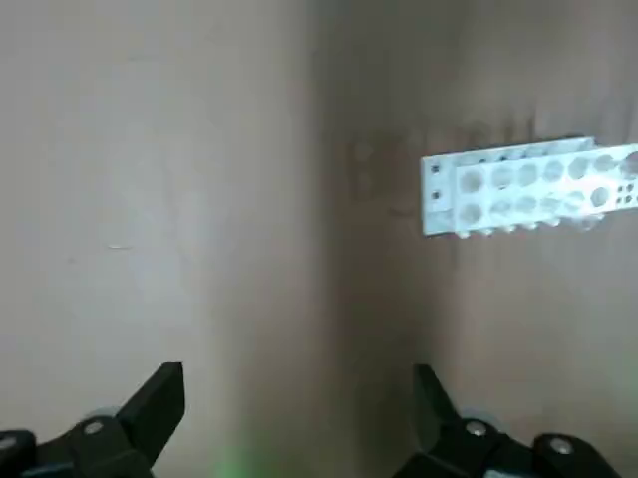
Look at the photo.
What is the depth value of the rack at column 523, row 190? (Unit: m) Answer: Approximately 0.397 meters.
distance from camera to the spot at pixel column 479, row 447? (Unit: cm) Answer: Approximately 8.9 centimeters.
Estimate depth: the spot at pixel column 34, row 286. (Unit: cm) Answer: Approximately 47.5 centimeters.
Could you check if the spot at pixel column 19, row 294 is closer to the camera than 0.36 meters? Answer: No.
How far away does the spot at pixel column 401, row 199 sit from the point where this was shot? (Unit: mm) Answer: Approximately 486 millimeters.
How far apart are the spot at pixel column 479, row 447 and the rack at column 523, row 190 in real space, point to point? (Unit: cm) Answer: Approximately 36.8 centimeters.
